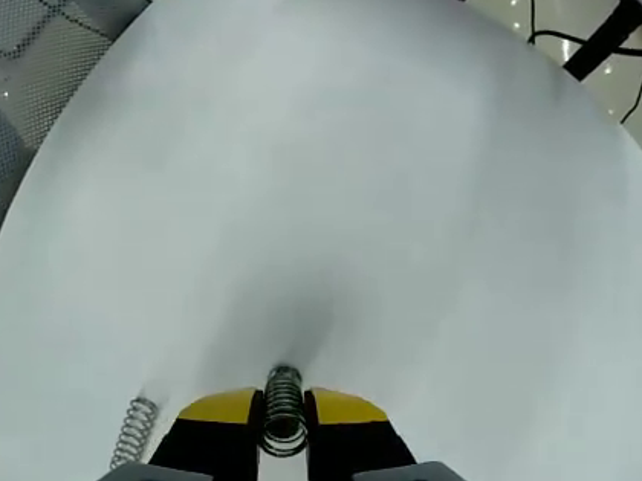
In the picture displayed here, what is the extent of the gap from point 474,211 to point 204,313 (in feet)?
0.528

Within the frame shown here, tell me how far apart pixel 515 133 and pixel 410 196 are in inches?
4.19

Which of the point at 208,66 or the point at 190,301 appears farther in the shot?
the point at 208,66

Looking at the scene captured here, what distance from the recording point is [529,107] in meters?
0.200

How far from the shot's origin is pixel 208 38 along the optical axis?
18.5 cm

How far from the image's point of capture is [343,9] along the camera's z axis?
20.0 cm

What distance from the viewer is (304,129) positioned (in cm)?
17.6

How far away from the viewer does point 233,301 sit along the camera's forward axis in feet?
0.506

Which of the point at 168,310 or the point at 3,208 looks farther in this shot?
the point at 3,208

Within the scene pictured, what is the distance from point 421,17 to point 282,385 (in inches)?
10.68

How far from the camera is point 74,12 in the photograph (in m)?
0.158

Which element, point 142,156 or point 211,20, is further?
point 211,20

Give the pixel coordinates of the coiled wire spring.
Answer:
(283, 425)

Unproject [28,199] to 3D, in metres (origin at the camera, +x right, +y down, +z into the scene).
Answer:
(-0.196, -0.031, 0.152)

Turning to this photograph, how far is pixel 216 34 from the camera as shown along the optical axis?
18.6cm

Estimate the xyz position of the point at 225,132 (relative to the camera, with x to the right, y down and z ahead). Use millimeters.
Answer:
(-53, -62, 171)

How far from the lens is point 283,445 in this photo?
0.091m

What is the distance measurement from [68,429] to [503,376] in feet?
0.881
